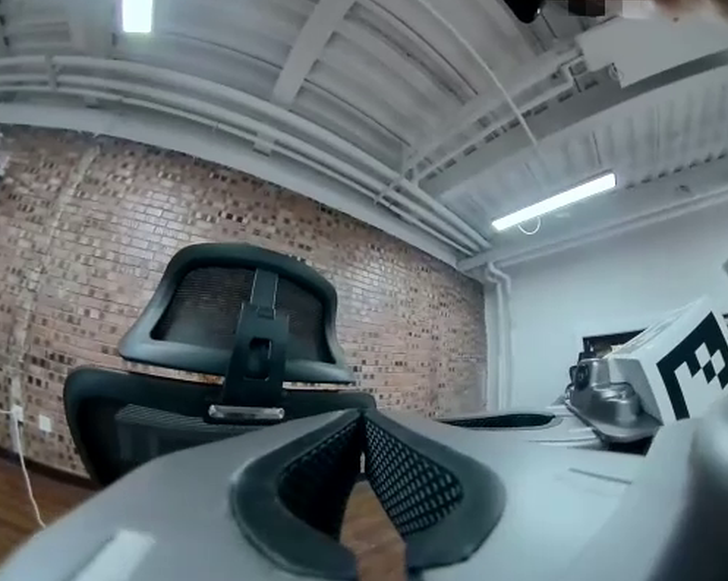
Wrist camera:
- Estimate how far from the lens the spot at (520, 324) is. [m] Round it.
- 2.64 metres
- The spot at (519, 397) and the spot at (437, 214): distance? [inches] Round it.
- 101 inches
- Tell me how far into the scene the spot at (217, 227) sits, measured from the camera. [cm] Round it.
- 132 centimetres
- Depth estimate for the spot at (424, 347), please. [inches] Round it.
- 88 inches
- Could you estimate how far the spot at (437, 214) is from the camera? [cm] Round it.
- 227 centimetres
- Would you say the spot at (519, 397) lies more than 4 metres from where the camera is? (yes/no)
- No
